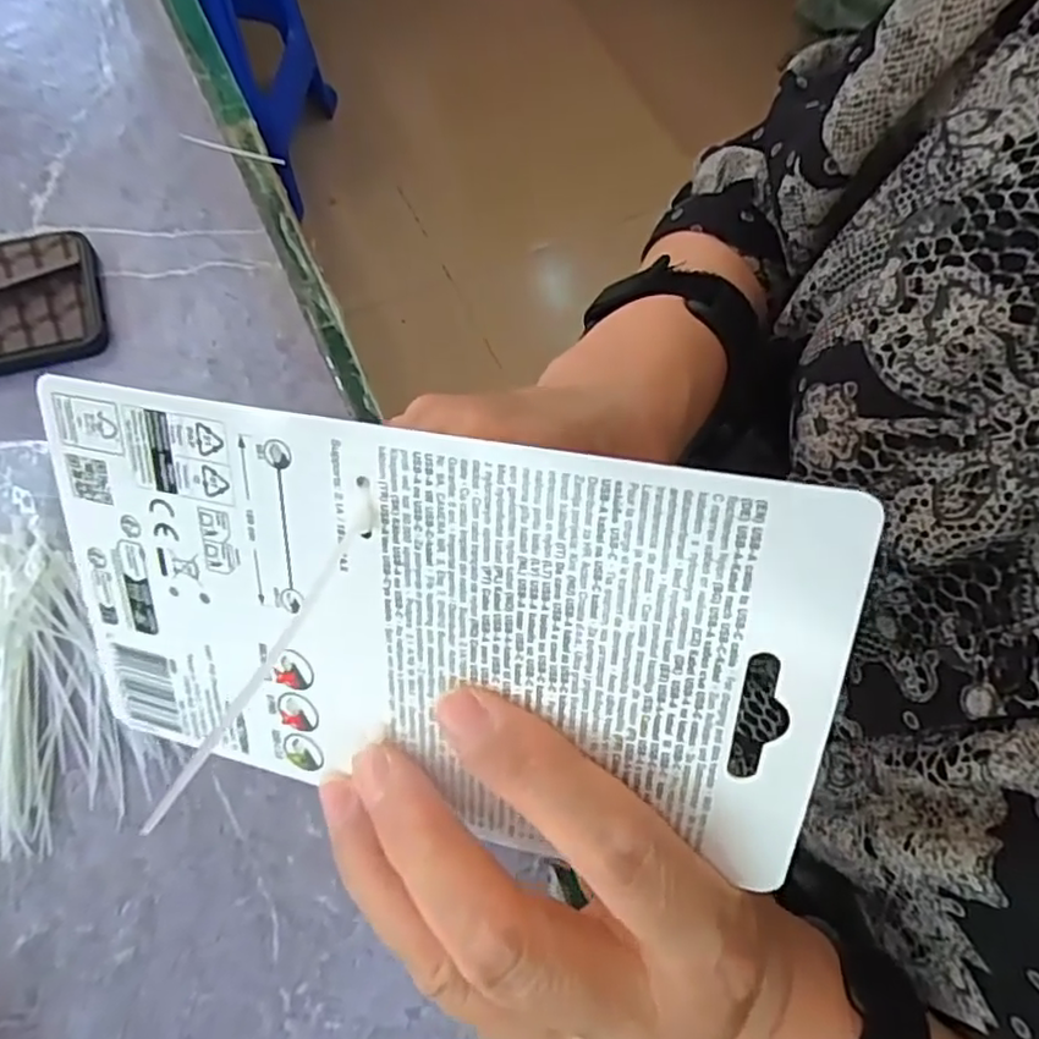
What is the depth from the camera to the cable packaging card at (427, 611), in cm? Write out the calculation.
Edges: (54, 480), (865, 601)
Real span across the line of sight ~ 18.1 cm
Apparent span = sqrt((865 - 54)**2 + (601 - 480)**2) = 820 px
Focal length ~ 760 px
Distance from the camera = focal length * real span / apparent span = 760 * 18.1 / 820 = 16.8 cm
